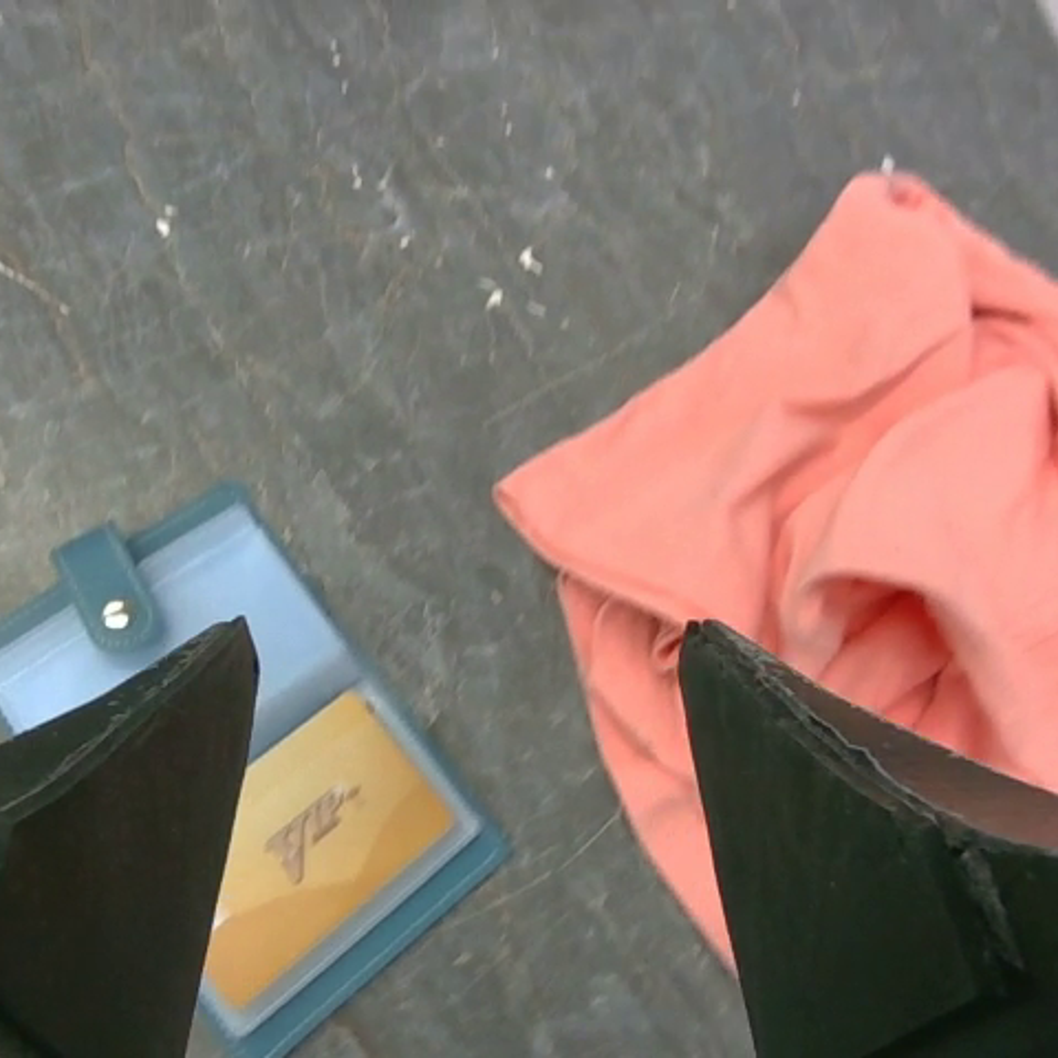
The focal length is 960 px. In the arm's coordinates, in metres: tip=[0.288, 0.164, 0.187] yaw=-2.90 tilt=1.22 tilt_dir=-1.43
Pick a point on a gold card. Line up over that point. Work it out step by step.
Gold card: pixel (340, 816)
Going straight down, the gripper lands at: (325, 746)
Gap right in the picture ≈ 0.005 m
Gap up in the picture ≈ -0.021 m
Picture right, in the arm's axes = (cos(yaw), sin(yaw)) = (cos(-2.90), sin(-2.90)) = (-0.971, -0.239)
Picture up, in the arm's axes = (-sin(yaw), cos(yaw)) = (0.239, -0.971)
Move = gap right × picture right + gap up × picture up = 0.005 × (-0.971, -0.239) + (-0.021) × (0.239, -0.971) = (-0.010, 0.019) m
New position = tip + move = (0.288, 0.164) + (-0.010, 0.019) = (0.278, 0.183) m
Length of the move = √((-0.010)² + 0.019²) = 0.021 m
Lined up before the move (within 0.02 m)? 0.021 ≥ 0.02, so no
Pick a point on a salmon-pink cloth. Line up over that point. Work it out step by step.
Salmon-pink cloth: pixel (891, 490)
Going straight down, the gripper lands at: (325, 746)
Gap right in the picture ≈ 0.183 m
Gap up in the picture ≈ 0.088 m
Picture right, in the arm's axes = (cos(yaw), sin(yaw)) = (cos(-2.90), sin(-2.90)) = (-0.971, -0.239)
Picture up, in the arm's axes = (-sin(yaw), cos(yaw)) = (0.239, -0.971)
Move = gap right × picture right + gap up × picture up = 0.183 × (-0.971, -0.239) + 0.088 × (0.239, -0.971) = (-0.157, -0.129) m
New position = tip + move = (0.288, 0.164) + (-0.157, -0.129) = (0.131, 0.035) m
Length of the move = √((-0.157)² + (-0.129)²) = 0.203 m
Lined up before the move (within 0.02 m)? 0.203 ≥ 0.02, so no
